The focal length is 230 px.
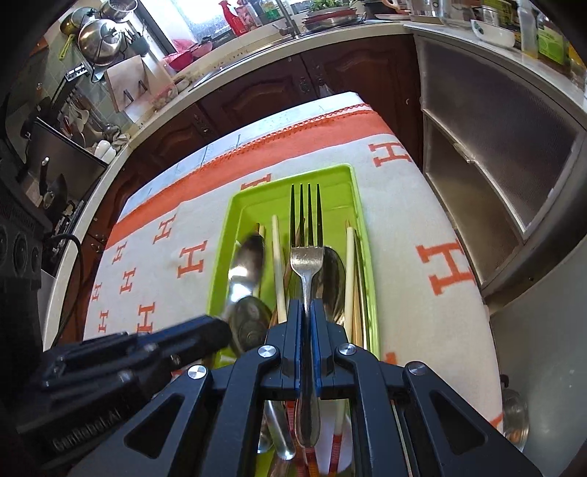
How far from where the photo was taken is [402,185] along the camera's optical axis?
20.7cm

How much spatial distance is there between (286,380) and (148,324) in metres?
0.265

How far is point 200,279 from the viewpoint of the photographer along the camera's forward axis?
23.6 cm

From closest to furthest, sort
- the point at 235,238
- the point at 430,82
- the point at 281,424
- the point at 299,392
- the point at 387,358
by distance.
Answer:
the point at 299,392 < the point at 281,424 < the point at 387,358 < the point at 235,238 < the point at 430,82

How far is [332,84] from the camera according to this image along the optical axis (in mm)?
589

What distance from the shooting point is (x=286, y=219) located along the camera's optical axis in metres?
0.229

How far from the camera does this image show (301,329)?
96 millimetres

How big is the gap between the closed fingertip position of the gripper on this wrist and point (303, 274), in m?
0.023

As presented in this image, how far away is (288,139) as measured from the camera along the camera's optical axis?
1.045 feet

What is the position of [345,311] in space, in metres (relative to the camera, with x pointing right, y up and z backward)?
(0.028, -0.041, -0.147)

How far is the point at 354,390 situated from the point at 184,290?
0.236m

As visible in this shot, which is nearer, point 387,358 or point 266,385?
point 266,385

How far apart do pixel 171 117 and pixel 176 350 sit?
32.66 inches

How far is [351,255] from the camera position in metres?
0.163

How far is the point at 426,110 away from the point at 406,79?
0.137m

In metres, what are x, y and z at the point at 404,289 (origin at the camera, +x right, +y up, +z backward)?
(0.078, -0.030, -0.160)

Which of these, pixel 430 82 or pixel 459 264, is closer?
pixel 459 264

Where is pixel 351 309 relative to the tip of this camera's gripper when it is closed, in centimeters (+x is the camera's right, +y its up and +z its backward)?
(3.2, -0.3, -1.8)

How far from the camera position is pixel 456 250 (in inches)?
6.21

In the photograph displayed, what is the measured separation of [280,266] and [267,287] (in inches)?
1.29

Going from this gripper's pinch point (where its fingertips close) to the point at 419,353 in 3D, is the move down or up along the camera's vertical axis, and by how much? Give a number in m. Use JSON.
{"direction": "down", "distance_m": 0.036}

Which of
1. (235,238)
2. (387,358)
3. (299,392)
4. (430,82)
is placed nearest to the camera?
(299,392)

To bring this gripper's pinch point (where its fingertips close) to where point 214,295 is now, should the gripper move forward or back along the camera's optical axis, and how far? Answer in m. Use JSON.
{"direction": "forward", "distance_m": 0.031}

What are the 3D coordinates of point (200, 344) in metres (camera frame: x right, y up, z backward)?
(-0.054, -0.049, -0.102)

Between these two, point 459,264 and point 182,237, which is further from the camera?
point 182,237

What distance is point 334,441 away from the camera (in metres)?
0.107

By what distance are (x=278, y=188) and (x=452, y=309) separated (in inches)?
7.15
